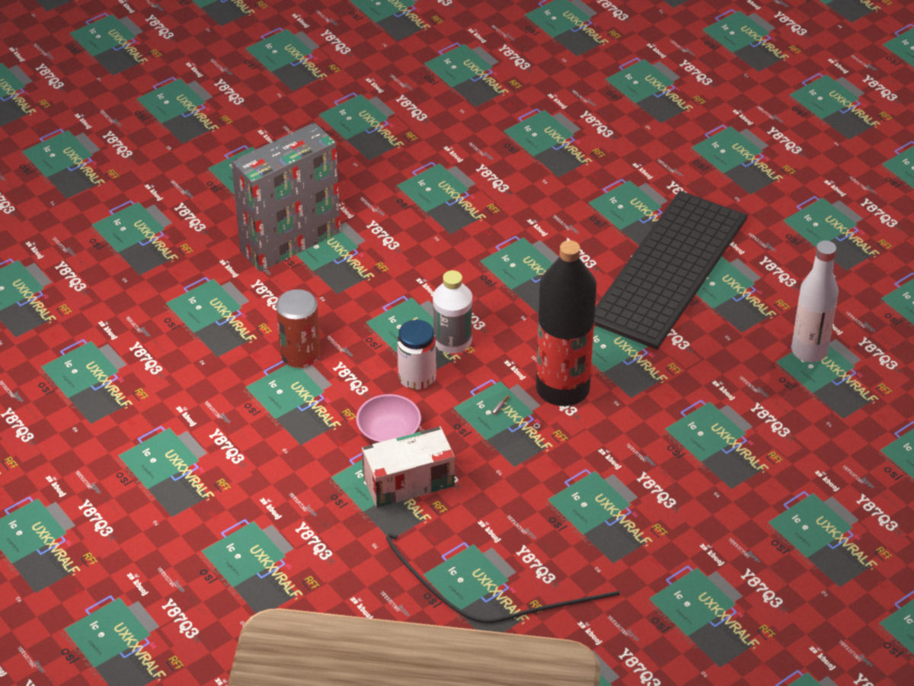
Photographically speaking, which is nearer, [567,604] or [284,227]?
[567,604]

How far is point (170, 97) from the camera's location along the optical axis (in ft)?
13.602

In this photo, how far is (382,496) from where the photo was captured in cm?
346.1

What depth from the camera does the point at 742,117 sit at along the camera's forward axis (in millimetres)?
4109

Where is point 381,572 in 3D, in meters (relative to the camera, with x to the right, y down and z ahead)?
(-0.113, 0.344, 3.390)

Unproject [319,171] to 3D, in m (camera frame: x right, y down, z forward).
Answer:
(-0.229, -0.285, 3.769)

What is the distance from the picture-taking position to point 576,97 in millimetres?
4147

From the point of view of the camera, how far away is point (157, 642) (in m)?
3.302

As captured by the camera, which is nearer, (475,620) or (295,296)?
(475,620)

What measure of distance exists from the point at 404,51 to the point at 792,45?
72.9 centimetres

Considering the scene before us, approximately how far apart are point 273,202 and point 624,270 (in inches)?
23.63

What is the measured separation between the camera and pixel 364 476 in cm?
350.6

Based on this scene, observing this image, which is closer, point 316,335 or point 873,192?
point 316,335

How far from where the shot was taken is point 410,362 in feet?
11.793

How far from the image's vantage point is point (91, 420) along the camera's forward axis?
11.813ft

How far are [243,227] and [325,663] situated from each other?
124.9 centimetres

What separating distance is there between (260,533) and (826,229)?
115.4 cm

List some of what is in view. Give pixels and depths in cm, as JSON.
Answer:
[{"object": "can", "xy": [298, 328], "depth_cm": 360.7}, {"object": "bowl", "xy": [388, 418], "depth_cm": 359.9}]
